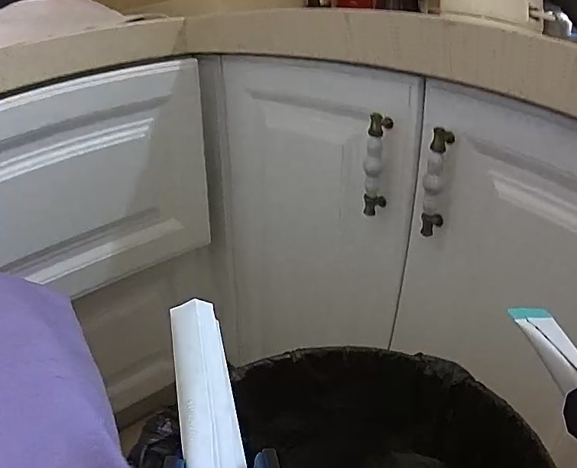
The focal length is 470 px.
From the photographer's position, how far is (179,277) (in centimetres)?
80.7

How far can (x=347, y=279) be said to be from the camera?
61.7cm

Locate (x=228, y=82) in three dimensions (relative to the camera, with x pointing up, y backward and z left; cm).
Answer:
(22.6, -66.5, 8.1)

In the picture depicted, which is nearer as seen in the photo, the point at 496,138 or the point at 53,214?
the point at 496,138

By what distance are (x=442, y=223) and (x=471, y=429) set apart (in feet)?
0.77

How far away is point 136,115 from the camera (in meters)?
0.61

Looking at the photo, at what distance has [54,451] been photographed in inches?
6.27

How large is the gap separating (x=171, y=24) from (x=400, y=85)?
359 mm

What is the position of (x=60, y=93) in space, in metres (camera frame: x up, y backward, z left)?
(0.191, -0.521, 0.270)

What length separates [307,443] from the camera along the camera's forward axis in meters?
0.34

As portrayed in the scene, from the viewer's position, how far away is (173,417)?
273 mm

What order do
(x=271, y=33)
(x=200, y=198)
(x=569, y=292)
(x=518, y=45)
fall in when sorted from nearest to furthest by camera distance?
1. (x=518, y=45)
2. (x=569, y=292)
3. (x=271, y=33)
4. (x=200, y=198)

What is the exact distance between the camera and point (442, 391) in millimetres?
320

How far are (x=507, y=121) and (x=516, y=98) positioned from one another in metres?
0.03

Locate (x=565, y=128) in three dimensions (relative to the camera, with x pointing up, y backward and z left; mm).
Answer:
(106, -351, -240)

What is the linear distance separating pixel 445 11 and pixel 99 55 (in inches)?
18.30

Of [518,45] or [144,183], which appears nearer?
[518,45]

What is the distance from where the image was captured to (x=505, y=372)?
1.523 ft

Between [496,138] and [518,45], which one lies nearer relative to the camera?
[518,45]

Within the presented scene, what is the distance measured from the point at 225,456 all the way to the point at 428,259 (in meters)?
0.44

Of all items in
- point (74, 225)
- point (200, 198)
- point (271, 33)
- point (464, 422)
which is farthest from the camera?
point (200, 198)

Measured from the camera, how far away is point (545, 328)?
0.560ft

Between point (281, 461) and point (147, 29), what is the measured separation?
1.912ft
